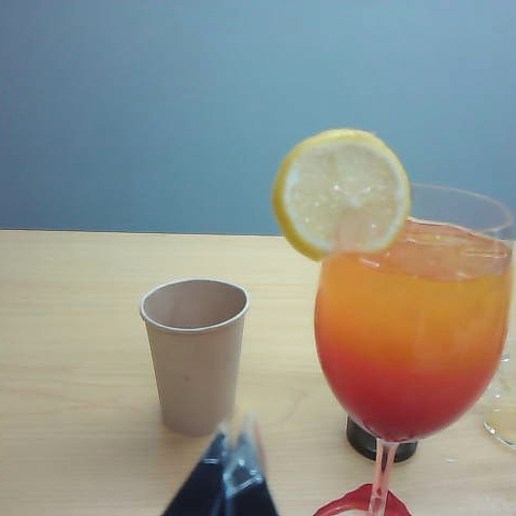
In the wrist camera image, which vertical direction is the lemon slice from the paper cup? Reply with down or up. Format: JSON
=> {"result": "up"}
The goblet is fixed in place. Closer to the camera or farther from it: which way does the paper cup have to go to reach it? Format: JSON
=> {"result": "closer"}
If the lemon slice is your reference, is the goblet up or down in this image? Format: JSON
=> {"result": "down"}
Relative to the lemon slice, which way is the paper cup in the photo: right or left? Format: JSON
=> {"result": "left"}
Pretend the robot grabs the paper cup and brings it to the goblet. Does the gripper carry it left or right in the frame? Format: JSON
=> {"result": "right"}
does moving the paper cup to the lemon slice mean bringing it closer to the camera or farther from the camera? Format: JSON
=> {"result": "closer"}
